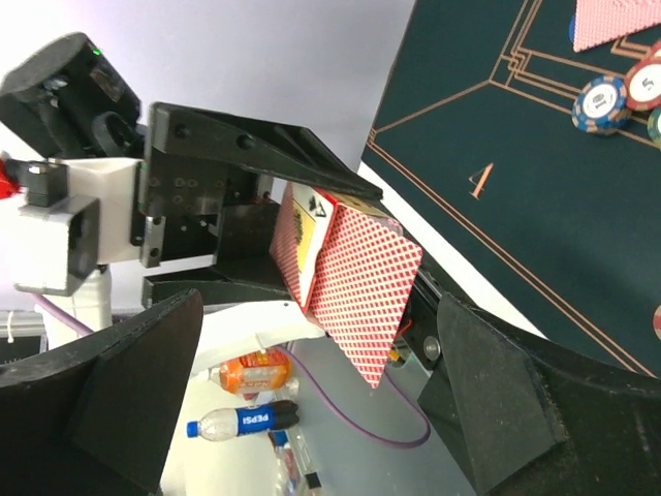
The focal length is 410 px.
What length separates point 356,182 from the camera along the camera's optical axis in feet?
0.75

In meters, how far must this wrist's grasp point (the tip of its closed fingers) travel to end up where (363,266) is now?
0.04

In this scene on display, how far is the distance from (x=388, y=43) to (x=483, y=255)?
15.96 inches

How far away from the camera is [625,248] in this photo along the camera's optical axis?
13.23 inches

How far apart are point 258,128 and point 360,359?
0.476 ft

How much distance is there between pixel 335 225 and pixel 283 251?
61 mm

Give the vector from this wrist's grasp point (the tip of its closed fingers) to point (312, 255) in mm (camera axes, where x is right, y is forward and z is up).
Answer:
(-6, 71, 14)

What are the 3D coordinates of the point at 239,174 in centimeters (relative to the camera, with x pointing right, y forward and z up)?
(-5.5, 24.9, 4.4)

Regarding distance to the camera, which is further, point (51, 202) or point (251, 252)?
point (251, 252)

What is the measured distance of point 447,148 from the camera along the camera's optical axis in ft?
1.74

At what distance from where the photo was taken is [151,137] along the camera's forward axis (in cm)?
20.5

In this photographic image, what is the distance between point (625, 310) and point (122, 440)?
38.2 centimetres

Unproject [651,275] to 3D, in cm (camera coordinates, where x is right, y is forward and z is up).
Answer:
(25.6, 31.9, -2.3)

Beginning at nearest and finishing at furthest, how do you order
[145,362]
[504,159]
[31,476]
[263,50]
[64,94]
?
[31,476]
[145,362]
[64,94]
[504,159]
[263,50]

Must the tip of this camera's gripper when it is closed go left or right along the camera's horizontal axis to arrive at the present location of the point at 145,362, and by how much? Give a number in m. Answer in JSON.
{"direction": "left", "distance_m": 0.043}

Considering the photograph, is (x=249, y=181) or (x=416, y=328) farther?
(x=416, y=328)

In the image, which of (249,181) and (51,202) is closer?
(51,202)

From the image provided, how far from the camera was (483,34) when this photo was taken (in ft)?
1.59

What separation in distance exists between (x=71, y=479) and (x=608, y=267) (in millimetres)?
399

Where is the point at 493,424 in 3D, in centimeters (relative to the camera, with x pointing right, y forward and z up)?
(4.1, 10.0, -4.4)

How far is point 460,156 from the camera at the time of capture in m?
0.51

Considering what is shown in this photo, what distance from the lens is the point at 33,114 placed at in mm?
244

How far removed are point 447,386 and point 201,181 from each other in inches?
16.37

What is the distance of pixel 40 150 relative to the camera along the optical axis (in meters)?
0.26

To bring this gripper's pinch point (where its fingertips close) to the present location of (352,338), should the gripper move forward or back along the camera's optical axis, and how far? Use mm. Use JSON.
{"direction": "forward", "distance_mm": 35}

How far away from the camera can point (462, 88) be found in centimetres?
51.1

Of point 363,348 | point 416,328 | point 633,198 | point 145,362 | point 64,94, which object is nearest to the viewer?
point 145,362
